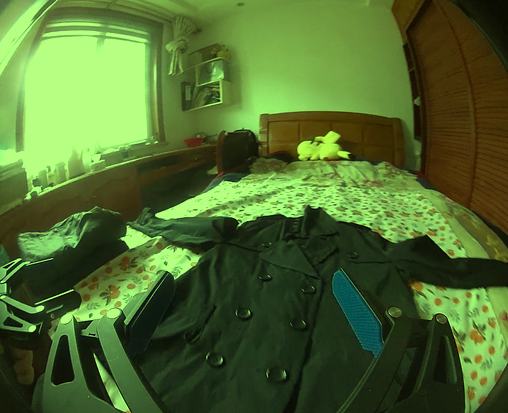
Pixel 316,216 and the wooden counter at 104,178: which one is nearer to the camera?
pixel 316,216

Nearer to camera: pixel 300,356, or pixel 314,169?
pixel 300,356

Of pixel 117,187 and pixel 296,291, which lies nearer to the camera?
pixel 296,291

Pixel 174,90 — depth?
roughly 178.2 cm

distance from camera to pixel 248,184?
roughly 122.3 cm

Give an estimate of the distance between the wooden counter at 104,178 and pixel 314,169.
roughly 150.9 cm

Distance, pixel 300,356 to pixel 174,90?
roughly 248.1 cm

